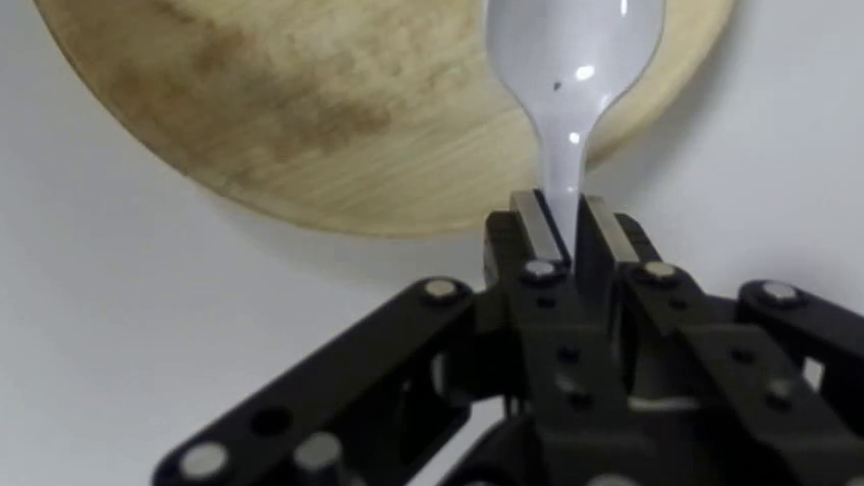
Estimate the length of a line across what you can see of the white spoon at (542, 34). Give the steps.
Physical size ≈ 4.1 cm
Endpoints: (484, 18), (650, 64)
Size in pixels = √((650 − 484)² + (64 − 18)²) = 172 px
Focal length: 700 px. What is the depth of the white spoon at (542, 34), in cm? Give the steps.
Depth = focal length × physical size / size in pixels = 700 × 4.1 / 172 = 16.7 cm
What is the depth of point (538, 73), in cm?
16.6
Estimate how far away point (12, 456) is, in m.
0.319
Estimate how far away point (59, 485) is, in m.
0.325
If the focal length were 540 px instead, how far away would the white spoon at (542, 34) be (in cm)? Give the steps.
Depth = focal length × physical size / size in pixels = 540 × 4.1 / 172 = 12.9 cm
